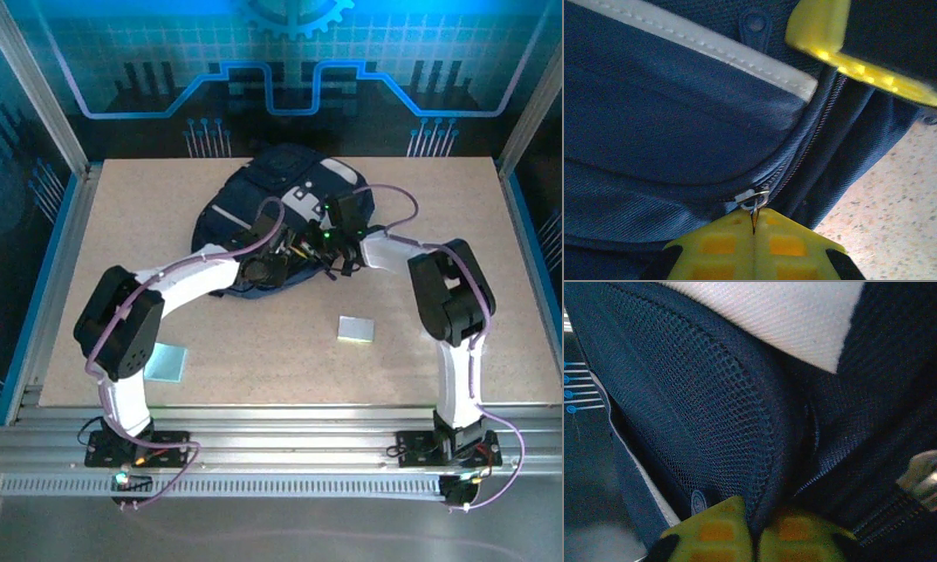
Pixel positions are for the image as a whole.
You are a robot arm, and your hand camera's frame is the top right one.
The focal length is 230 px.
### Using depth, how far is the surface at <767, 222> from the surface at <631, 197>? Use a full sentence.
The distance of the surface at <767, 222> from the surface at <631, 197> is about 5.3 cm.

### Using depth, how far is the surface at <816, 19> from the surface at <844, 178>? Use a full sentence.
The distance of the surface at <816, 19> from the surface at <844, 178> is about 7.5 cm.

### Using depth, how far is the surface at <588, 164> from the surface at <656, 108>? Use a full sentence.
The distance of the surface at <588, 164> from the surface at <656, 108> is about 3.4 cm.

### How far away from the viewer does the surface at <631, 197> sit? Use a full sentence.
The camera sees the surface at <631, 197> at a depth of 8.8 cm.

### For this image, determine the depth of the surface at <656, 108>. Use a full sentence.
The scene depth at the surface at <656, 108> is 8.4 cm.

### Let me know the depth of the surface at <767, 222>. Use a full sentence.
The surface at <767, 222> appears at a camera distance of 7.9 cm.

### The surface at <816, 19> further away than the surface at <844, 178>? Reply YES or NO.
NO.

